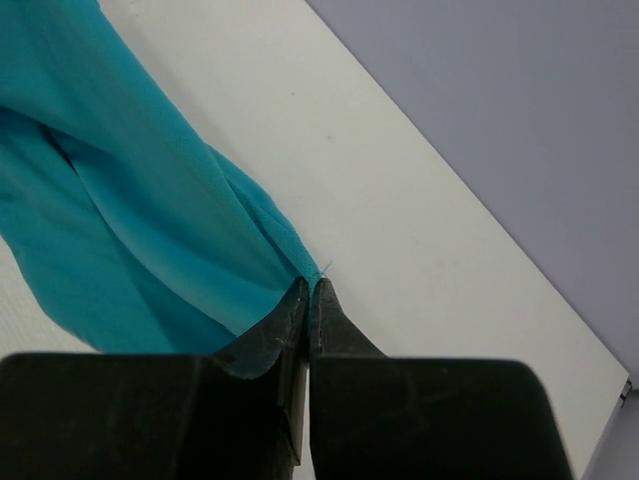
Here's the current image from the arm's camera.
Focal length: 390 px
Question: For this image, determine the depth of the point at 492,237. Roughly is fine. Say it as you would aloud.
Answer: five hundred seventy-one millimetres

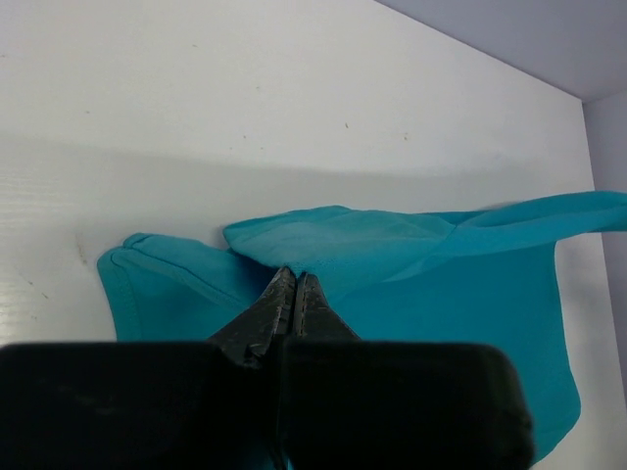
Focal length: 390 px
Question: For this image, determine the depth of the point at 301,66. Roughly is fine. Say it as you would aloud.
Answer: three hundred thirty-three millimetres

